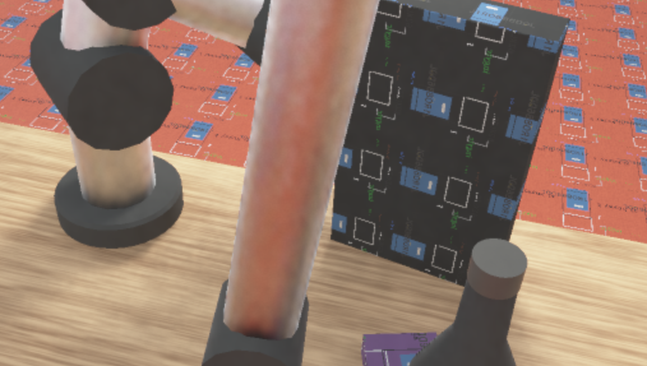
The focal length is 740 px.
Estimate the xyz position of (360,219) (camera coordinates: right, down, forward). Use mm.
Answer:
(40, 40, 803)

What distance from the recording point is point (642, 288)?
803 millimetres

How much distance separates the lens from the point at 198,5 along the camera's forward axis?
0.690 metres

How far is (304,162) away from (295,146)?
0.012 metres

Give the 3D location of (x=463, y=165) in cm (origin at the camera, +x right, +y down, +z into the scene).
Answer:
(13.4, -1.7, 70.3)

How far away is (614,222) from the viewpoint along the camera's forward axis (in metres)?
1.862

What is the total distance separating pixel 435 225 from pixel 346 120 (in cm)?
40.2

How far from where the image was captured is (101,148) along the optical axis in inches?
28.85

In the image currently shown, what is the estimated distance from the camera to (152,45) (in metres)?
2.463

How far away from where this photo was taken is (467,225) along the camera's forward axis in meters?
0.742

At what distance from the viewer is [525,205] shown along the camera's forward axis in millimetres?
1898

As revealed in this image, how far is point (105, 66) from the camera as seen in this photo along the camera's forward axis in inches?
26.96

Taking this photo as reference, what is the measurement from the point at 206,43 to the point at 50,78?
1.813 meters

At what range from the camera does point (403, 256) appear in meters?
0.806

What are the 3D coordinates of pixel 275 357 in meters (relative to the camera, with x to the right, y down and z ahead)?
(-0.030, 0.109, 0.464)
